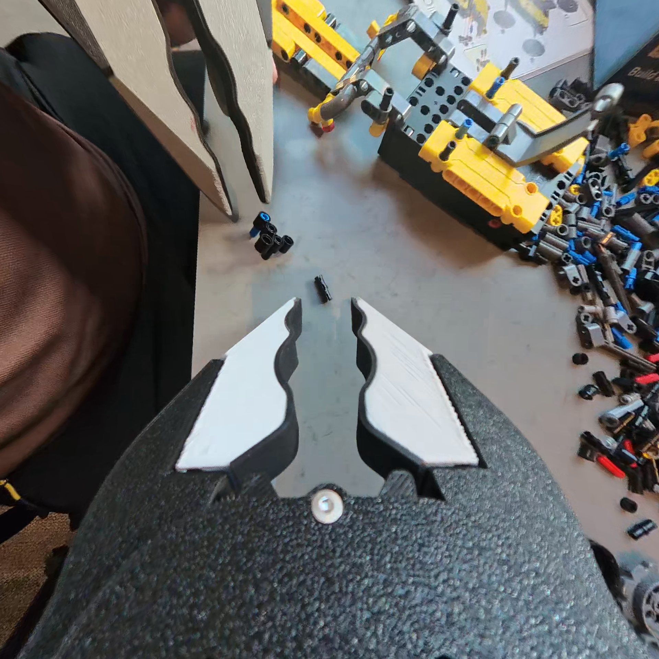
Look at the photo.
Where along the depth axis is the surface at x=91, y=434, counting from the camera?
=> 22.8 centimeters or so.
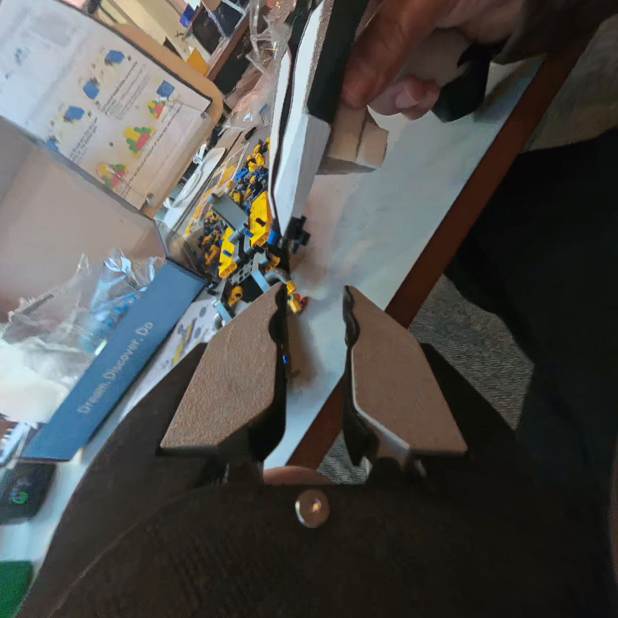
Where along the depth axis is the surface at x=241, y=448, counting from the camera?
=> 6.6 centimeters or so.
